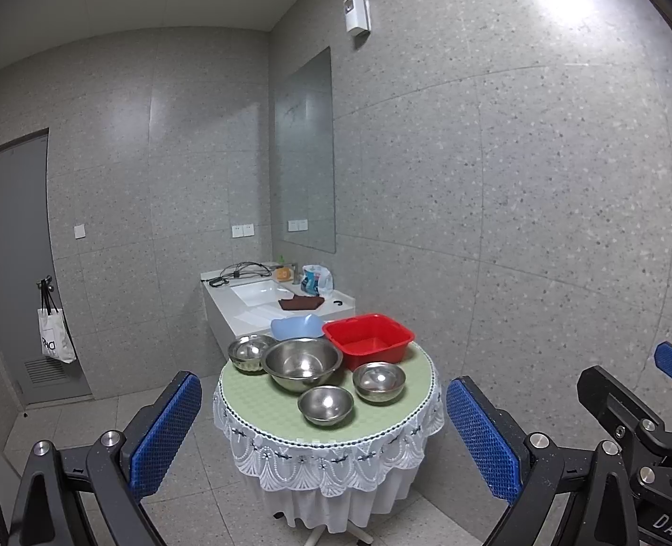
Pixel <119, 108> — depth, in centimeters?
148.3

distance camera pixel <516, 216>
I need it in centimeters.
77.6

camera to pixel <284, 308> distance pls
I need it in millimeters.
1545

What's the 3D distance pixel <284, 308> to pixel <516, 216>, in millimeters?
1197

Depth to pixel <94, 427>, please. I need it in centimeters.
140.7

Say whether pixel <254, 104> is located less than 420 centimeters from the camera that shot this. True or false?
true

